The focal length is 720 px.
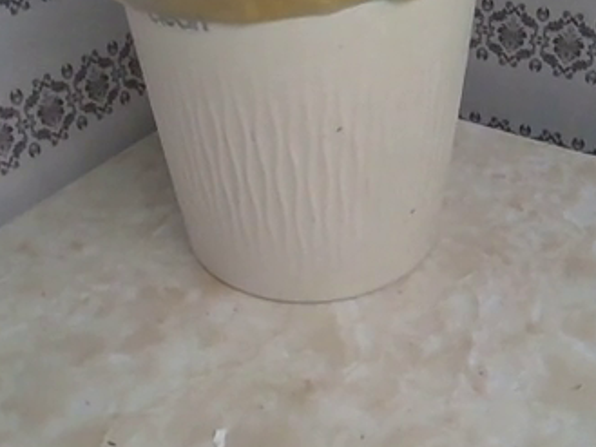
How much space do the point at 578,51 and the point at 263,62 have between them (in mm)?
436

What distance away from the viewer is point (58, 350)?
524 mm

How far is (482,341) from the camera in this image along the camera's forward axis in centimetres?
50.8

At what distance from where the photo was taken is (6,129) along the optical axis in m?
0.644

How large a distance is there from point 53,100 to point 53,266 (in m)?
0.175

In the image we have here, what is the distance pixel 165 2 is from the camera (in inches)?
15.94

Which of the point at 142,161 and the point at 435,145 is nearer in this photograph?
the point at 435,145

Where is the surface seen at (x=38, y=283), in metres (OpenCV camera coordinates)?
(-0.214, 0.049, 0.586)

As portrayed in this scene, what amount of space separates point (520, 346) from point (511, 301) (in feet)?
0.149

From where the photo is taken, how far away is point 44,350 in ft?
1.721

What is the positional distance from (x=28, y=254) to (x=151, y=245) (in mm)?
108

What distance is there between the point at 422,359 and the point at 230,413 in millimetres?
137

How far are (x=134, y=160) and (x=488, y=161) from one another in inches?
13.88

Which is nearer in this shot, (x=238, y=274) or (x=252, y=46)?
(x=252, y=46)

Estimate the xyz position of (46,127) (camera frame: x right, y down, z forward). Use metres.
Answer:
(-0.242, -0.092, 0.680)

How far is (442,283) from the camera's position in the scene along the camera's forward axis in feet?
1.832

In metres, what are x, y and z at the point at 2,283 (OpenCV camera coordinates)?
(-0.245, 0.050, 0.588)

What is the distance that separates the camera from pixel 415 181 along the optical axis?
1.665 ft

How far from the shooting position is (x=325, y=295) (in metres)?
0.543

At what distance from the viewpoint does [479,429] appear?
44.9 cm

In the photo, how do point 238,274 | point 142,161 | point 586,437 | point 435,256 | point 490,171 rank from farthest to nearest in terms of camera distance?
point 142,161, point 490,171, point 435,256, point 238,274, point 586,437

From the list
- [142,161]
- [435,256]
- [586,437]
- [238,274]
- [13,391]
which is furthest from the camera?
[142,161]

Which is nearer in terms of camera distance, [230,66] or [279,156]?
[230,66]
